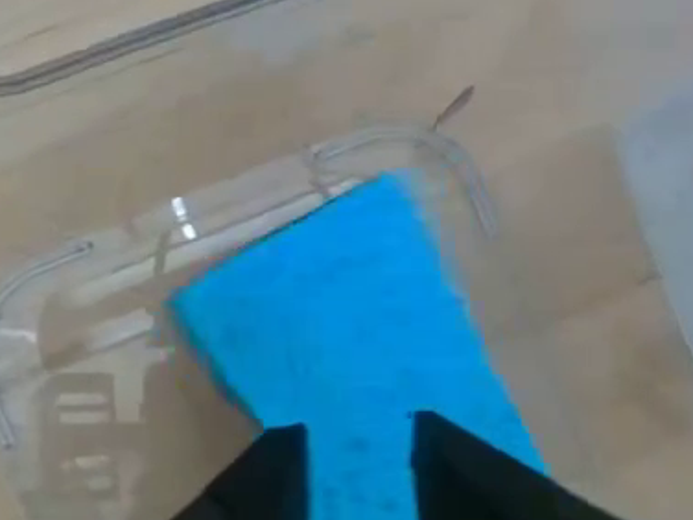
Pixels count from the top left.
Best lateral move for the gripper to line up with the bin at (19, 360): left.
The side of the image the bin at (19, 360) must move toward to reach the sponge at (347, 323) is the right.
